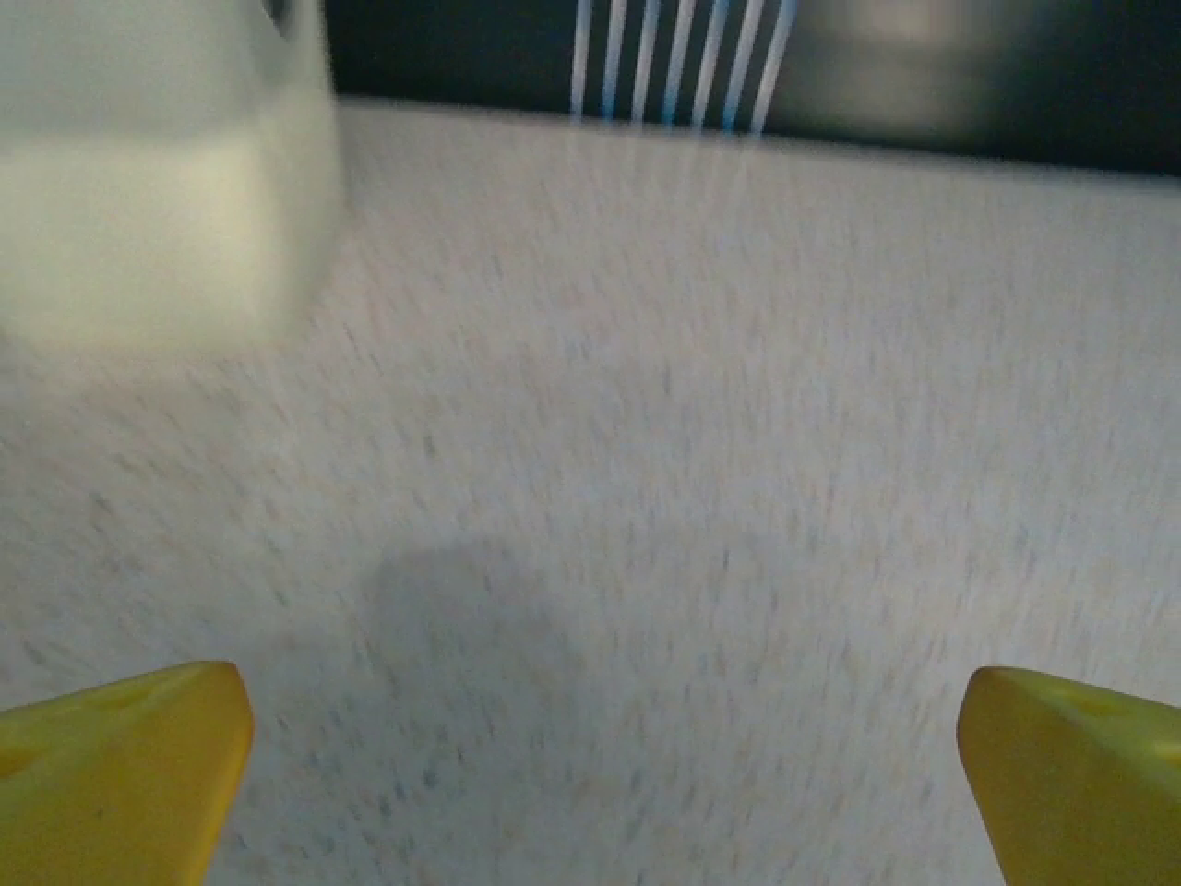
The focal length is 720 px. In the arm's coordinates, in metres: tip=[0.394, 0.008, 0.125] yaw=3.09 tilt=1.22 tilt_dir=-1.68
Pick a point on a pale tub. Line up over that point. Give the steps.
Pale tub: pixel (157, 176)
Where the gripper would land: (543, 880)
Gap right in the image ≈ -0.130 m
Gap up in the image ≈ 0.163 m
Image right, in the arm's axes = (cos(yaw), sin(yaw)) = (cos(3.09), sin(3.09)) = (-0.999, 0.052)
Image up, in the arm's axes = (-sin(yaw), cos(yaw)) = (-0.052, -0.999)
Move = gap right · image right + gap up · image up = -0.130 · (-0.999, 0.052) + 0.163 · (-0.052, -0.999) = (0.121, -0.170) m
Target = tip + move = (0.394, 0.008) + (0.121, -0.170) = (0.515, -0.162) m
Length of the move = √(0.121² + (-0.170)²) = 0.209 m
Lined up before moving (within 0.02 m)? 0.209 ≥ 0.02, so no
